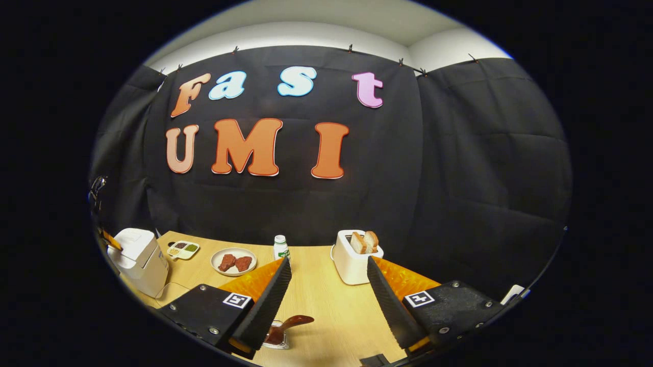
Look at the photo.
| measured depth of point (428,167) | 82.8 centimetres |
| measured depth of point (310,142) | 76.3 centimetres |
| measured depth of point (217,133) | 67.9 centimetres |
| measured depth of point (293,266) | 58.8 centimetres |
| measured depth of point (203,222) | 75.7 centimetres |
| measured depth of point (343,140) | 78.5 centimetres |
